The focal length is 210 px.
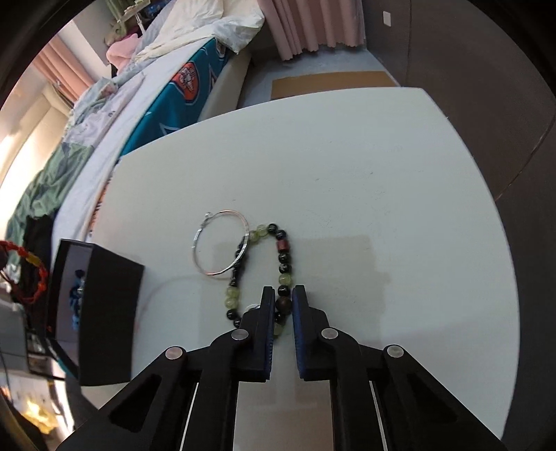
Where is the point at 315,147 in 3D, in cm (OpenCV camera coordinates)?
(2.8, -7.6, 16.4)

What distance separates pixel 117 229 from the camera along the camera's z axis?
196 millimetres

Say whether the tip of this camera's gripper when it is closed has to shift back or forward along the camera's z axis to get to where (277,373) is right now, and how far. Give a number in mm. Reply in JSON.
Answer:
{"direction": "back", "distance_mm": 18}

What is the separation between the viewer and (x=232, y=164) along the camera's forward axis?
0.180m

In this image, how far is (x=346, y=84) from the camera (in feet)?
2.834

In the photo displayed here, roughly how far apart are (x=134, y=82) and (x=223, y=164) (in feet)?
2.616

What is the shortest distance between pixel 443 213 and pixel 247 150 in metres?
0.170

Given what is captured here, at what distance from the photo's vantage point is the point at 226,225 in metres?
0.158

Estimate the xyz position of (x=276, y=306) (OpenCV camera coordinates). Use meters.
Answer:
(-0.003, 0.041, 0.124)

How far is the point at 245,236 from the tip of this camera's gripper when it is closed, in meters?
0.049

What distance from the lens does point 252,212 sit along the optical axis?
156 mm

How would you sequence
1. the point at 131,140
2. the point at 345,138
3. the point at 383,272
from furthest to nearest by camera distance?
the point at 131,140 > the point at 345,138 > the point at 383,272

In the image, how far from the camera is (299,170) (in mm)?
159

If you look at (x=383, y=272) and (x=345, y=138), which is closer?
(x=383, y=272)

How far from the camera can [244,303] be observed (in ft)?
0.436

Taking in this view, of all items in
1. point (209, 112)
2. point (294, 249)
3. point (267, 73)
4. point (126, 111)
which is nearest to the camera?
point (294, 249)

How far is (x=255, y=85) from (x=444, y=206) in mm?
1299

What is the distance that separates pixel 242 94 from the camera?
1.016 metres

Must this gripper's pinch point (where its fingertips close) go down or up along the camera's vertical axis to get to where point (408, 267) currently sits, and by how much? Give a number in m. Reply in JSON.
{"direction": "up", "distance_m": 0.019}

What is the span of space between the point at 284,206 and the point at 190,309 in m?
0.101

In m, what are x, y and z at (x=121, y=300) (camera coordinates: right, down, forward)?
(-0.132, 0.051, 0.135)

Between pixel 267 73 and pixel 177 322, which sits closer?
pixel 177 322

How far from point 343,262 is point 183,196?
149mm

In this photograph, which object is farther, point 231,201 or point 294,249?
point 231,201

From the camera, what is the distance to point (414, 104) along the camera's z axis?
0.513 feet

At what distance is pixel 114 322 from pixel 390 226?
218 mm

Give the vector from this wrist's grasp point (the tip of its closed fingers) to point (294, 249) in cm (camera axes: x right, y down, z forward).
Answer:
(0.7, -3.0, 0.8)
